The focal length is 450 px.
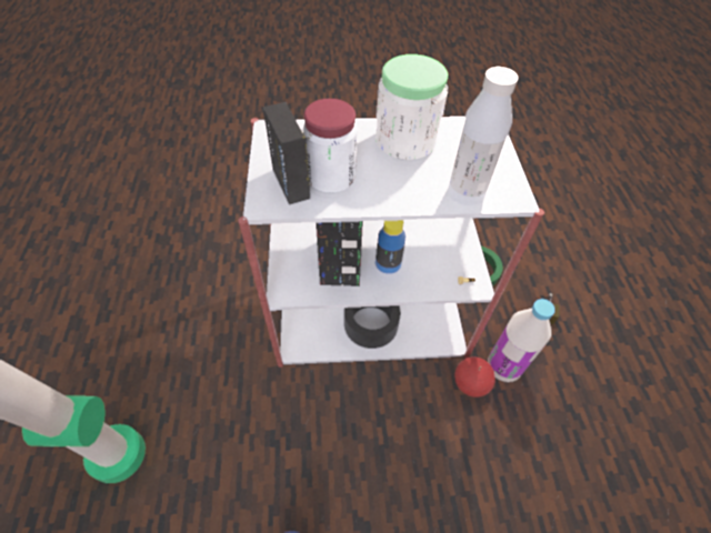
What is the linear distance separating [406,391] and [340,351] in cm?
14.2

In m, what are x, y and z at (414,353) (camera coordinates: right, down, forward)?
(0.113, 0.165, 0.860)

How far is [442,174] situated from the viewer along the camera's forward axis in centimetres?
58.2

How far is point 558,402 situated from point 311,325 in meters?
0.475

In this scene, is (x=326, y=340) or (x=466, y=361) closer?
(x=466, y=361)

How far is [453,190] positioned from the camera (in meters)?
0.545

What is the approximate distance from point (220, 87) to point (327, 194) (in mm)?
1015

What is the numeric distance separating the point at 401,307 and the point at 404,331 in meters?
0.056

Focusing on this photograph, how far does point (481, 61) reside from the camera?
59.18 inches

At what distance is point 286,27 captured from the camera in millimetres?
1609

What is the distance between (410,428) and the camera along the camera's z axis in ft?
2.574

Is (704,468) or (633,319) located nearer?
(704,468)

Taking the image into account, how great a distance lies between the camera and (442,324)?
89.9 centimetres

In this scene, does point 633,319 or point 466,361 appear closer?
point 466,361

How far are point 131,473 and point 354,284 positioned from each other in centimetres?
46.7

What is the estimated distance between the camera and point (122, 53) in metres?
1.479

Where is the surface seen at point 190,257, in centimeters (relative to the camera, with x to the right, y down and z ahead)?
(-36.1, -2.1, 99.3)

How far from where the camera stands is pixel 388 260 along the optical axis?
2.296 feet

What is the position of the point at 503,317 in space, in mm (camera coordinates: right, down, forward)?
(301, 103, 922)

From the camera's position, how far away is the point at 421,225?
0.791 m

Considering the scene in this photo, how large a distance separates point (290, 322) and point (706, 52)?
1730 mm
